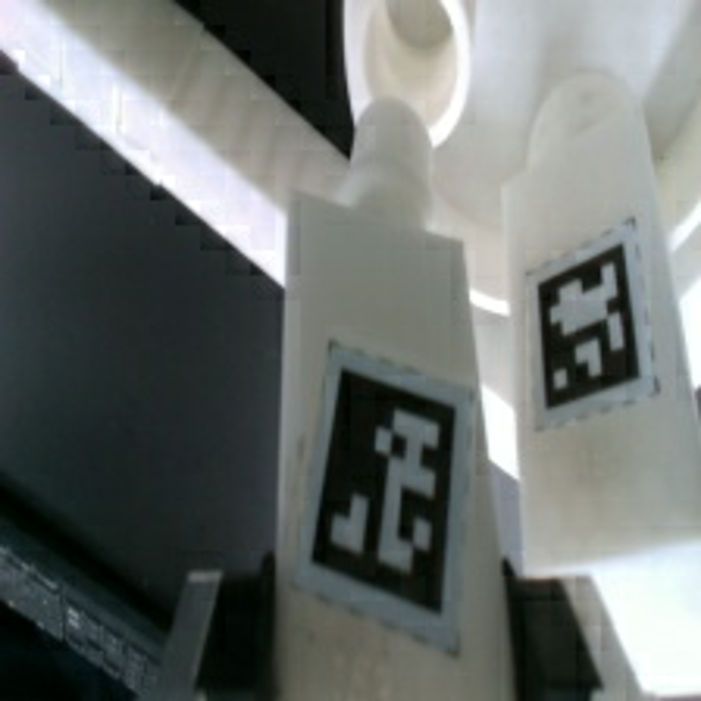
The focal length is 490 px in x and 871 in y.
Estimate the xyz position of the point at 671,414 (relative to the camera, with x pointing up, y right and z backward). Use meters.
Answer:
(-0.008, 0.063, -0.098)

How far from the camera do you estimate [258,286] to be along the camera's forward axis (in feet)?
0.759

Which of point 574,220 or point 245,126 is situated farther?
point 245,126

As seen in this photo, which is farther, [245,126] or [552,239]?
[245,126]

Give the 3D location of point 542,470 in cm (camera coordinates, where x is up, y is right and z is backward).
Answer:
(-1.6, 4.2, -11.1)

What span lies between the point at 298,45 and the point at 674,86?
0.380ft

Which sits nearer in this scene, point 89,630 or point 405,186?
point 405,186

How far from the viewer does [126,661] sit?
477 mm

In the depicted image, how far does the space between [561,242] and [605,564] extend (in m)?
0.047

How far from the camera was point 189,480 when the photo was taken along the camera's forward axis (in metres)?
0.328

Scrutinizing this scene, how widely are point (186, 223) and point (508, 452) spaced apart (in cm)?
15.1

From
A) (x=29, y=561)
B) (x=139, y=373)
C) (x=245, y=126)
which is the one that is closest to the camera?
(x=245, y=126)

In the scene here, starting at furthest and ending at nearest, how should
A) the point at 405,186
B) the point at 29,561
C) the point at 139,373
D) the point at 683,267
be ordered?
the point at 29,561, the point at 139,373, the point at 683,267, the point at 405,186

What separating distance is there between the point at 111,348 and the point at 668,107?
0.890ft

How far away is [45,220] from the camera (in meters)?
0.248

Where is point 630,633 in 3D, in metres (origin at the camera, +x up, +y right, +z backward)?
(-0.035, 0.060, -0.107)

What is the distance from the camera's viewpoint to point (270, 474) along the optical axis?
0.985 ft

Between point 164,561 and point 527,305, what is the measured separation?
0.350 m

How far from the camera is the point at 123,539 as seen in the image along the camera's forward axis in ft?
1.304

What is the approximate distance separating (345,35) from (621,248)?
0.074 meters

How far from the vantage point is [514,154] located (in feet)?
0.527

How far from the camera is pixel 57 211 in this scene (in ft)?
0.797

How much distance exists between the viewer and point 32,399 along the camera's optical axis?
0.333 meters
